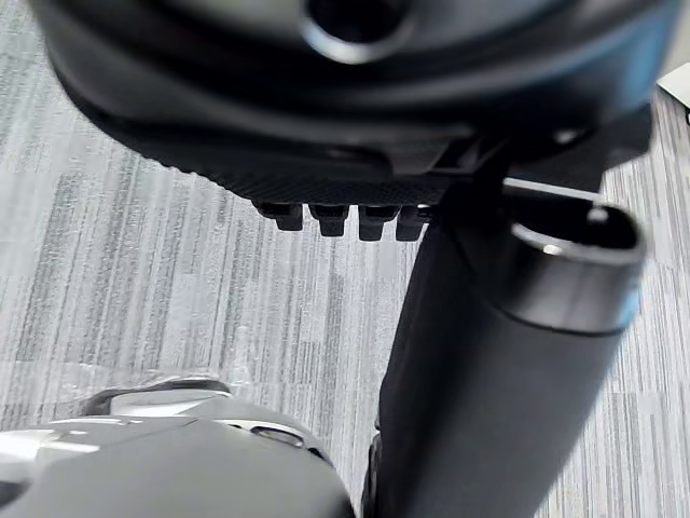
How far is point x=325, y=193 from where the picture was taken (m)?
0.070 metres.
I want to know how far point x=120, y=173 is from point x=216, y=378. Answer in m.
0.377 metres.
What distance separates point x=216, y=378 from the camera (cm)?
54.8 centimetres.
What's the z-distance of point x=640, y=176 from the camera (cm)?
129.2 centimetres.
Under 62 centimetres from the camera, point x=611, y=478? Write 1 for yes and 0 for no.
0
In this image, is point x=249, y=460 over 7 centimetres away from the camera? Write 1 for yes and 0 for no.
1
